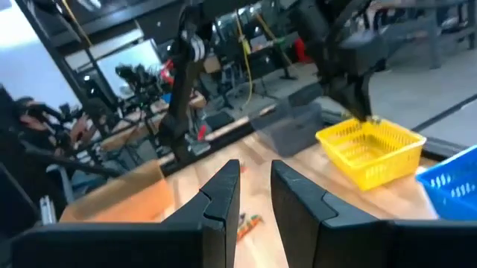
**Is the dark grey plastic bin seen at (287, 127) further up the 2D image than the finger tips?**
Yes.

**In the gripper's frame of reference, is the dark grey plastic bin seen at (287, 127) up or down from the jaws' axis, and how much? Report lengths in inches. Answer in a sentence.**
In the gripper frame, the vertical correction needed to align with the dark grey plastic bin seen at (287, 127) is 4.6 in down.

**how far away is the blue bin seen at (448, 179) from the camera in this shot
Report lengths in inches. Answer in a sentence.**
From the viewpoint of this photo, the blue bin seen at (448, 179) is 11.5 in away.

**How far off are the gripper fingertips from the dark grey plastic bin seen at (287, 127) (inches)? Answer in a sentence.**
The separation between the fingertips and the dark grey plastic bin seen at (287, 127) measures 16.9 in.

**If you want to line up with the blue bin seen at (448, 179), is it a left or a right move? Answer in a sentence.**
The blue bin seen at (448, 179) is positioned to the gripper's right.

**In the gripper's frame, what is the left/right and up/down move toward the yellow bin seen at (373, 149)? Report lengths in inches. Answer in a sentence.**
The in-plane displacement from the gripper axis to the yellow bin seen at (373, 149) amounts to 9.7 in right and 5.2 in down.

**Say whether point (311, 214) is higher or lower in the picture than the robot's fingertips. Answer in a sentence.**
In the picture, point (311, 214) appears lower than the robot's fingertips.

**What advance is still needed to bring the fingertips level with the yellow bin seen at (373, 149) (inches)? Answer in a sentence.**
The along-axis distance from the fingertips to the yellow bin seen at (373, 149) works out to 12.8 in.

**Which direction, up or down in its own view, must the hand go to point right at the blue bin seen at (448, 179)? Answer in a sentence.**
To point right at the blue bin seen at (448, 179), the image-frame shift for the gripper is down.

